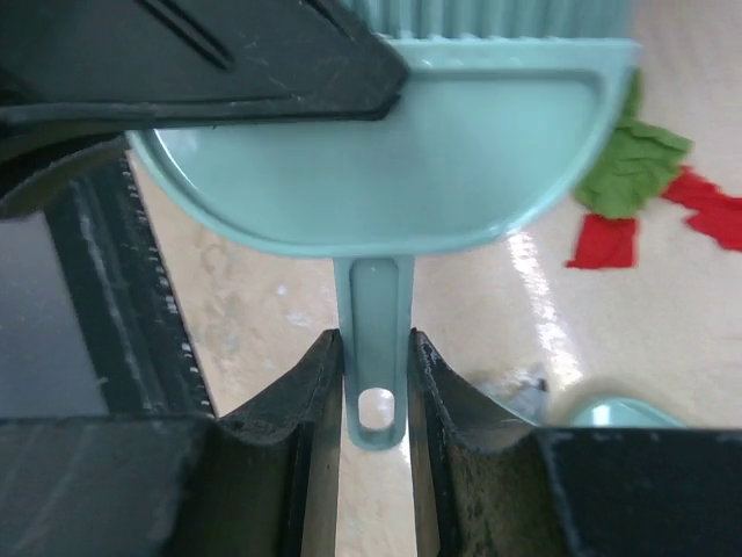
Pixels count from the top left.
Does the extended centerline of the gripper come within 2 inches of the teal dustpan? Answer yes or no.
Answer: No.
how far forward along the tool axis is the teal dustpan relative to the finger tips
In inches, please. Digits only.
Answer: 0.4
